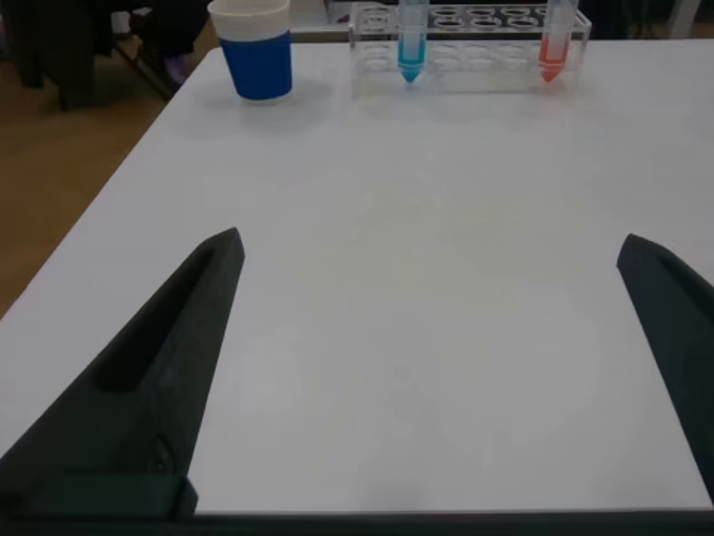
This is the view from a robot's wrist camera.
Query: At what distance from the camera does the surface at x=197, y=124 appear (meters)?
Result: That's 0.479m.
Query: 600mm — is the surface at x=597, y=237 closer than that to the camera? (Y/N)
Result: Y
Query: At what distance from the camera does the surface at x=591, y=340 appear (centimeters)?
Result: Looks like 26.5cm.
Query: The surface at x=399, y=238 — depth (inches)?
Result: I'd say 13.3in.
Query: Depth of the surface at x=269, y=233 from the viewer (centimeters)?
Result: The surface at x=269, y=233 sits about 35.0cm away.
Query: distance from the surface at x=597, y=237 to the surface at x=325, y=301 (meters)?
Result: Somewhere around 0.197m.
